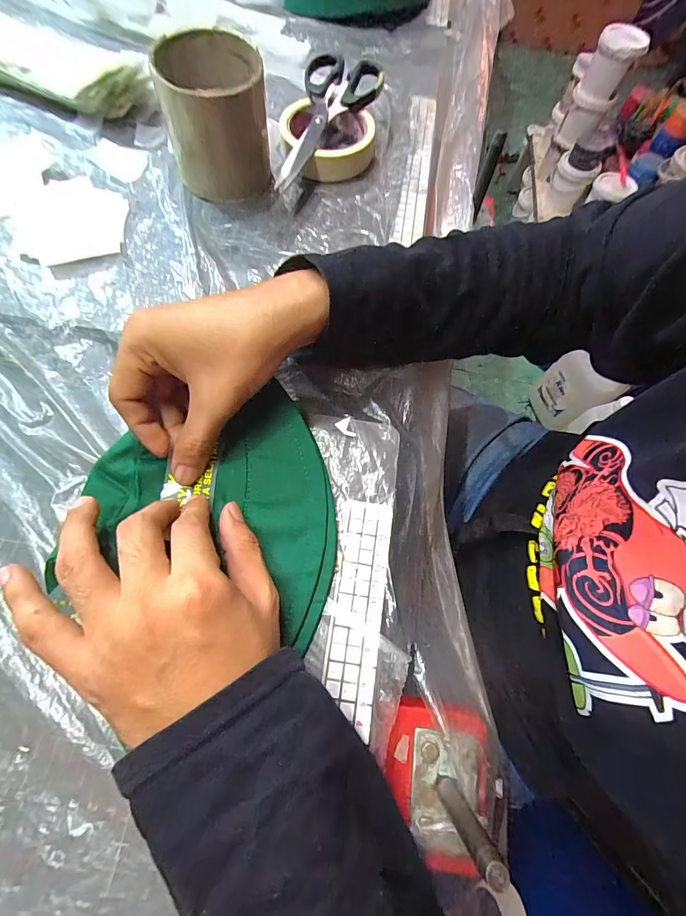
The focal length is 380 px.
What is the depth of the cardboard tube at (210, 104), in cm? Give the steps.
Endpoints: (204, 27), (216, 203)
True size ≈ 15.8 cm
Size in pixels = √((216 - 204)² + (203 - 27)²) = 176 px
Depth = focal length · true size / size in pixels = 380 · 15.8 / 176 = 34.1 cm
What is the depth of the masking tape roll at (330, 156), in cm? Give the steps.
Endpoints: (280, 141), (376, 141)
True size ≈ 9.8 cm
Size in pixels = 376 - 280 = 96 px
Depth = focal length · true size / size in pixels = 380 · 9.8 / 96 = 38.8 cm
